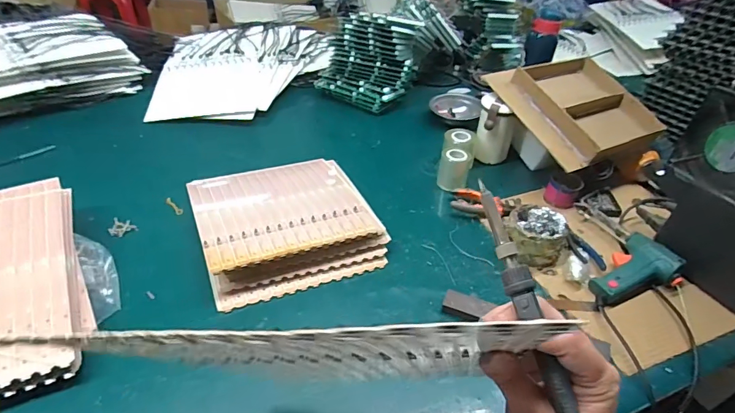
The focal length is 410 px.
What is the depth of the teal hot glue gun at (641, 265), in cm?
58.9
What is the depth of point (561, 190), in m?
0.722
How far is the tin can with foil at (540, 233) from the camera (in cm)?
63.6
